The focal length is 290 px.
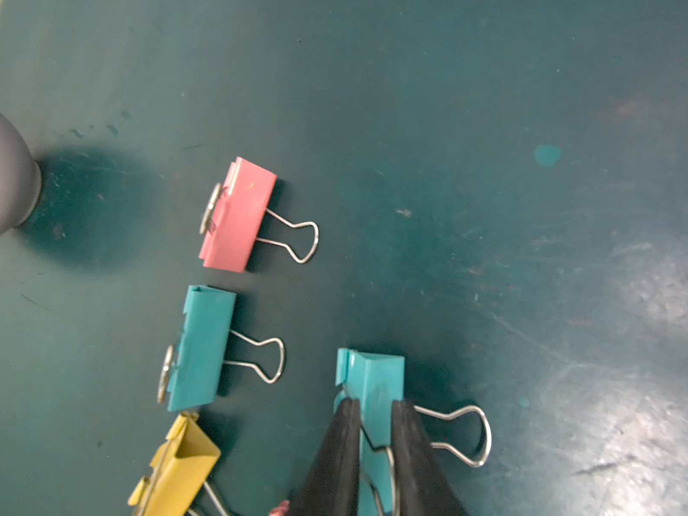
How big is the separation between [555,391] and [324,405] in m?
0.10

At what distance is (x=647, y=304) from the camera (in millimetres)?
96

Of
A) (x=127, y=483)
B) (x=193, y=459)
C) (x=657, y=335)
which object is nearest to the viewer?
(x=657, y=335)

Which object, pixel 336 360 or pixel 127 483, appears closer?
pixel 336 360

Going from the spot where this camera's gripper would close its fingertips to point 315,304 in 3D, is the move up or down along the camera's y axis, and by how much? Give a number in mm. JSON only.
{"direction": "up", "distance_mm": 28}

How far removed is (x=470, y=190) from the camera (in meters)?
0.12

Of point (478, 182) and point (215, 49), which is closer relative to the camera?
point (478, 182)

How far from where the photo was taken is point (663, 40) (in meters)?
0.10

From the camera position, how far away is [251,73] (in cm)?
17.8

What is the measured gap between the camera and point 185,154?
189 millimetres

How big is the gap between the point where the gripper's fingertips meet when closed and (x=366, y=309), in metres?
0.05

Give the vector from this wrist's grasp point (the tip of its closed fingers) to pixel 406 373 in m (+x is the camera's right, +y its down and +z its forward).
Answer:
(0.020, -0.003, 0.029)

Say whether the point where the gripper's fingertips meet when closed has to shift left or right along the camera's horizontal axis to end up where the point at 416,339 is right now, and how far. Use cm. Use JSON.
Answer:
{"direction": "right", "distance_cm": 2.4}

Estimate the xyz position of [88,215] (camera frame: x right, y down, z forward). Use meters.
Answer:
(-0.176, -0.028, 0.215)

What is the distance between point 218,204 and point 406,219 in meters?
0.09

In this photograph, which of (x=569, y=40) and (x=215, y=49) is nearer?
(x=569, y=40)

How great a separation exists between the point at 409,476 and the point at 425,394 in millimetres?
58

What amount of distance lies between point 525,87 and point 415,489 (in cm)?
14.5

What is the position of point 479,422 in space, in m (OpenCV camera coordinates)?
(0.054, 0.061, 0.112)

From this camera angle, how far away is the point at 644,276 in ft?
0.32

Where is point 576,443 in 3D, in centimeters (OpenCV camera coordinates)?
(8.5, 6.3, 9.9)

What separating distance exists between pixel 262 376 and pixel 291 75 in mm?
153

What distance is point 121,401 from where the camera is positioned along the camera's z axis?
182 millimetres

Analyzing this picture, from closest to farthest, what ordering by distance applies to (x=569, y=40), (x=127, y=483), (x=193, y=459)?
(x=569, y=40) → (x=193, y=459) → (x=127, y=483)

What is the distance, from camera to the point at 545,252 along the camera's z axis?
0.11m

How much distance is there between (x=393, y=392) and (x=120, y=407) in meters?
0.17

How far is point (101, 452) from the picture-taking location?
18.3 centimetres
